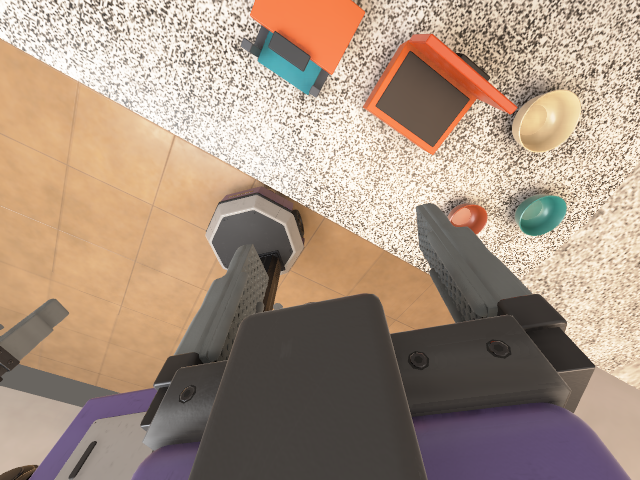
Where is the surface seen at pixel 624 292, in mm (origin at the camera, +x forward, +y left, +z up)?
(708, -817, -141)

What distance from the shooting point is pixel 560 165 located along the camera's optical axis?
21.38 inches

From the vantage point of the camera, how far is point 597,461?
41 millimetres

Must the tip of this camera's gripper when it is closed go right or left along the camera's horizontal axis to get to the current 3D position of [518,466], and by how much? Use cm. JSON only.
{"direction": "right", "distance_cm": 2.3}

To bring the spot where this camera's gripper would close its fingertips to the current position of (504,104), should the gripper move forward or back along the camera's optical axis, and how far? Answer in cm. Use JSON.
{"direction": "forward", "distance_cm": 18.4}

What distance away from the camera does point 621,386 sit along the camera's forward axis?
176.6 centimetres

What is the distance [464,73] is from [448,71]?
0.071 m

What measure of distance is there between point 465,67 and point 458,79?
7.4 cm

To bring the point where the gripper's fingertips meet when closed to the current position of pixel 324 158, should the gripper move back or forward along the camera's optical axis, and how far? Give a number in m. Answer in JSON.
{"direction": "forward", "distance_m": 0.375}

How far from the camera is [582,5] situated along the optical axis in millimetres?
421

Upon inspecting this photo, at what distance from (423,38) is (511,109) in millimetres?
146

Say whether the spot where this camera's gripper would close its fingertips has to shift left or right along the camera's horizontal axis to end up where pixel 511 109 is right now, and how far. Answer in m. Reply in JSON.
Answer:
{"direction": "right", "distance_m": 0.240}

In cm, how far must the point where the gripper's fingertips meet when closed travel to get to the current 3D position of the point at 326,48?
37.3

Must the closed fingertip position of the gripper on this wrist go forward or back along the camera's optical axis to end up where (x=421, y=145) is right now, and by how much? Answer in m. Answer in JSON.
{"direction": "forward", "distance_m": 0.317}

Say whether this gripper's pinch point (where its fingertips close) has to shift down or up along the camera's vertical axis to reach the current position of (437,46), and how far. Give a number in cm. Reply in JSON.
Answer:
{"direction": "up", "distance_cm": 23.1}

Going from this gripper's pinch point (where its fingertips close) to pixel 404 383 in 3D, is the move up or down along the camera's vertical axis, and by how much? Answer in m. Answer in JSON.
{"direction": "down", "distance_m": 0.029}

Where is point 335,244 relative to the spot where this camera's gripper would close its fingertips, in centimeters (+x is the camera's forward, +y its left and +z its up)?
(151.1, -8.8, -2.6)

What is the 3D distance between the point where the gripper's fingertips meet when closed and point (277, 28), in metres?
0.389

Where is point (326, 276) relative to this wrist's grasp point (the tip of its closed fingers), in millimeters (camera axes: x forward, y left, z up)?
(1632, -35, -244)

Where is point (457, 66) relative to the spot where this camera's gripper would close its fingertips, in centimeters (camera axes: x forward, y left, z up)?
(16.3, -15.8, 21.4)
